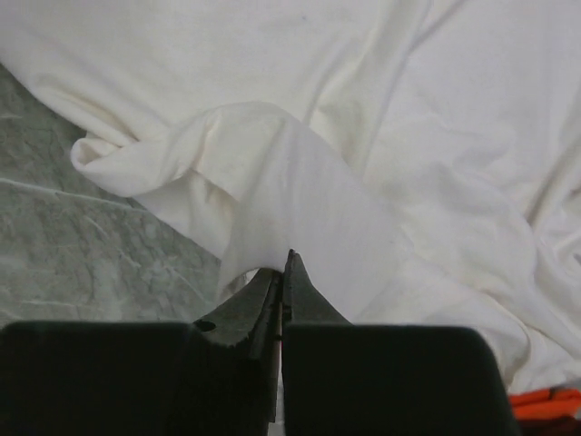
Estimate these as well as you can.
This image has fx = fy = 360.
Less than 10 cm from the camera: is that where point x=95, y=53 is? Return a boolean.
False
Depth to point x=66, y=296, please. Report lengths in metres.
0.232
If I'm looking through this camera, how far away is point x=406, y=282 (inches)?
10.9
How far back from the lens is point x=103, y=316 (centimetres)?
24.2
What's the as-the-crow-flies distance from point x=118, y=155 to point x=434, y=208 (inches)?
8.4
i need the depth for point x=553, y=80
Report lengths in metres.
0.262
